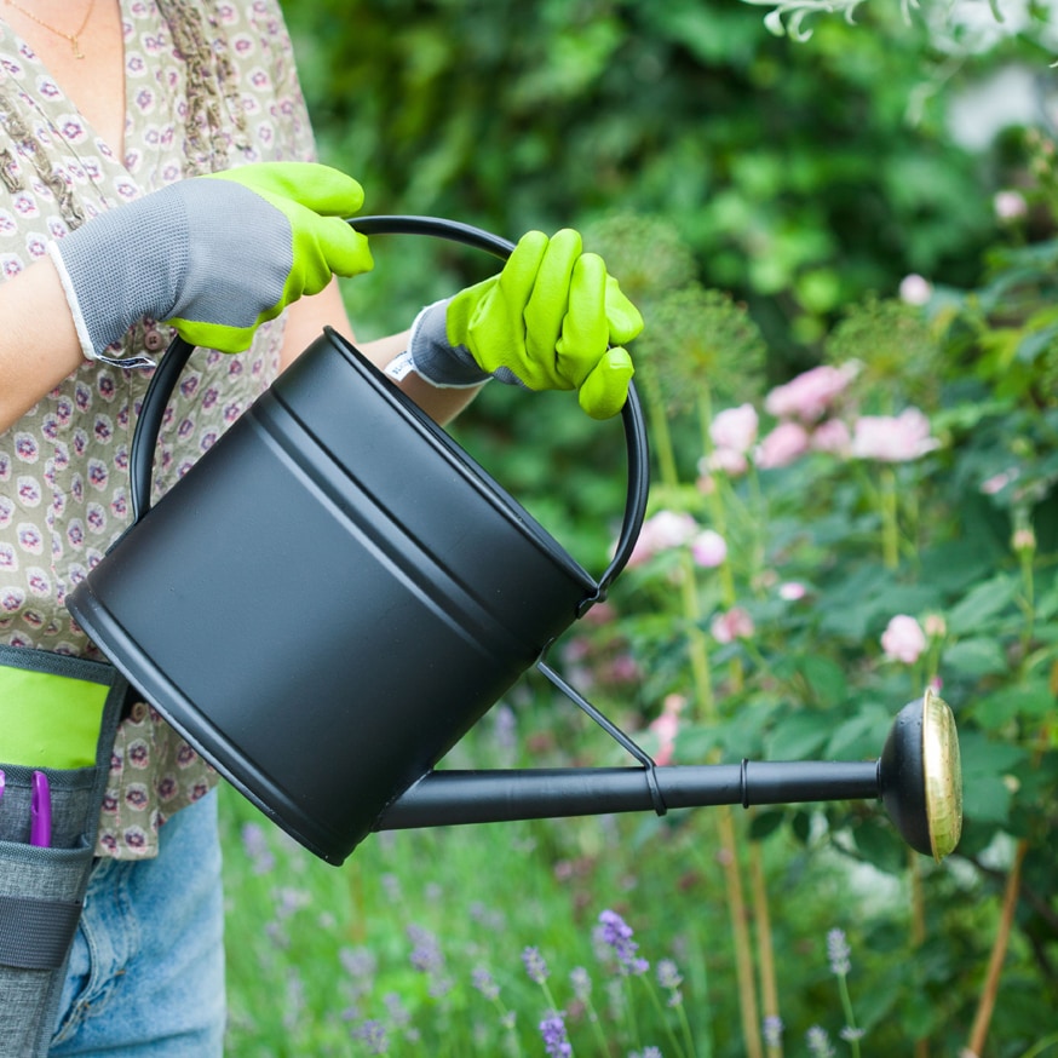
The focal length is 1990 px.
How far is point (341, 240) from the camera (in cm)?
116.1
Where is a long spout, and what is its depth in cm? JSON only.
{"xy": [660, 789], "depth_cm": 113.0}
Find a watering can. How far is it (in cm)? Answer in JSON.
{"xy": [400, 622], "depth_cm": 110.6}
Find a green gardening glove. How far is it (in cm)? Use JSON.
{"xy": [213, 254], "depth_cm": 110.9}
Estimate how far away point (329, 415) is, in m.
1.115
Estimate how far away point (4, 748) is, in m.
1.152
